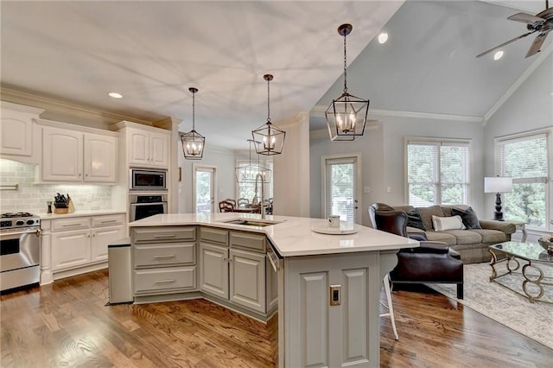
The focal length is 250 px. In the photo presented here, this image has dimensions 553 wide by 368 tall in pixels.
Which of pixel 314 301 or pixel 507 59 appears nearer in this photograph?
pixel 314 301

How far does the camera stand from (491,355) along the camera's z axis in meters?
1.80

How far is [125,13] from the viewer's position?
6.15 feet

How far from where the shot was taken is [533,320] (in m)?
2.26

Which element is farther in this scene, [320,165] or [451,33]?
[320,165]

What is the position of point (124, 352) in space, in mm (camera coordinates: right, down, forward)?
(-1140, 1263, 1849)

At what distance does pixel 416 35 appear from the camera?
3.92 meters

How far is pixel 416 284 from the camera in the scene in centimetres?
318

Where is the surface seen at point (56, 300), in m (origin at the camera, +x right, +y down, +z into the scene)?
(-2.44, 1.29, 2.72)

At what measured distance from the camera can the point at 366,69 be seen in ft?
14.5

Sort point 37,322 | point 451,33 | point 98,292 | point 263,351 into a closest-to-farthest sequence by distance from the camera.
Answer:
1. point 263,351
2. point 37,322
3. point 98,292
4. point 451,33

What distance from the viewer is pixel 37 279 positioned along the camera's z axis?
3.14m

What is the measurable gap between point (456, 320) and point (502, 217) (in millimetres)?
4083

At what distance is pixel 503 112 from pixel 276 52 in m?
5.88

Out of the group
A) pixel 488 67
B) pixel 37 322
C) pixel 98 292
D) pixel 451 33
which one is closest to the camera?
pixel 37 322

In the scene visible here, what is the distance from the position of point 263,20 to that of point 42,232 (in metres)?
3.76

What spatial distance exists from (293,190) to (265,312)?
2427 millimetres

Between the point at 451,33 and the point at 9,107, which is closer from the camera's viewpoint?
the point at 9,107

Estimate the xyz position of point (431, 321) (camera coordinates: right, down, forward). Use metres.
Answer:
(1.43, 1.27, 2.27)

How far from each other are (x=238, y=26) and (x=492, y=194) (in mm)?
6480

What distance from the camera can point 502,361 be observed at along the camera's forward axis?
1732 millimetres

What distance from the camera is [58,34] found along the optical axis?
215 cm

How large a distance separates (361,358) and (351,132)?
1.64m
